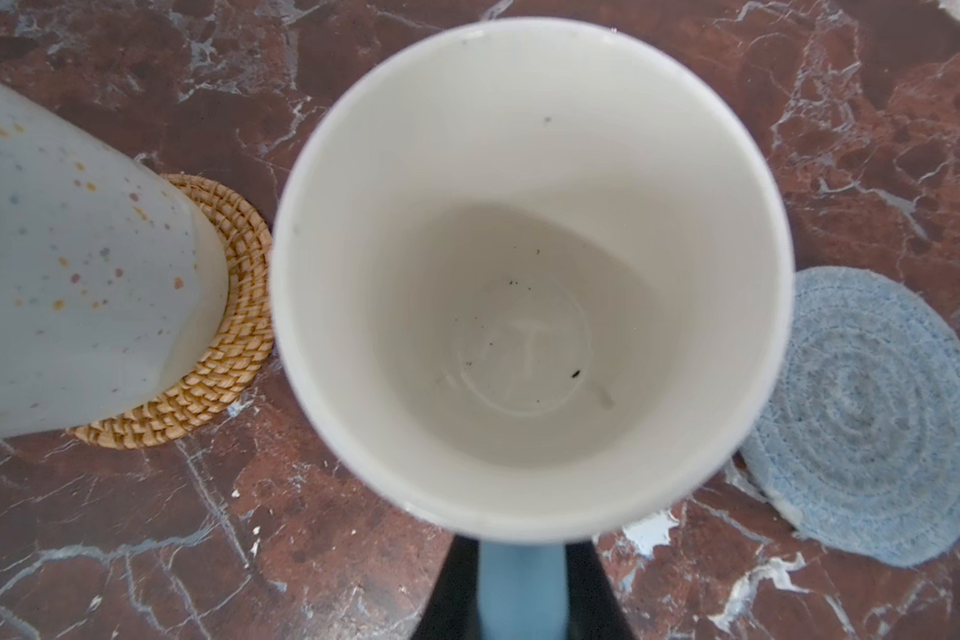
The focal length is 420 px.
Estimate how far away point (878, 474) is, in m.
0.166
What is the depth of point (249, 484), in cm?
16.7
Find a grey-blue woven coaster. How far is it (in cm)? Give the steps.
Location: (866, 451)
Edges: (838, 548), (920, 297)
Size in pixels = √((920 - 838)² + (548 - 297)²) = 264 px
True size ≈ 10.2 cm
Depth = focal length · true size / size in pixels = 420 · 10.2 / 264 = 16.2 cm
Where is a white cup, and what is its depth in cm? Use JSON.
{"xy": [79, 266], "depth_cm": 10.4}
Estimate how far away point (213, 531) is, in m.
0.163
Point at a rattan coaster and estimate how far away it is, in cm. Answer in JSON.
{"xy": [221, 376], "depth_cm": 17.0}
